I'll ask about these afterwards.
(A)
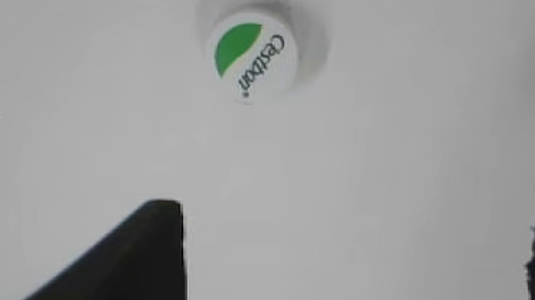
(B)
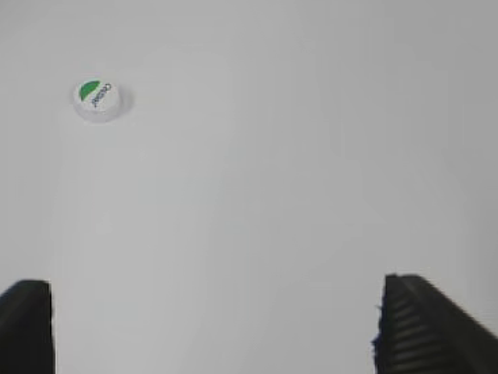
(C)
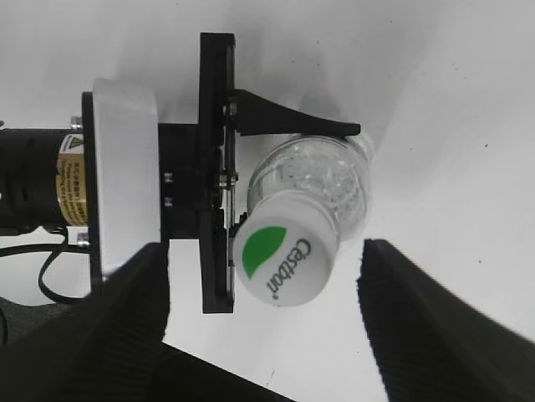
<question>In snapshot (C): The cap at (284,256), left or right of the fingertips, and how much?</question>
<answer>Close to 6 millimeters to the right.</answer>
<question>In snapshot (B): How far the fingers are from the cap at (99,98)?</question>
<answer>352 millimeters.</answer>
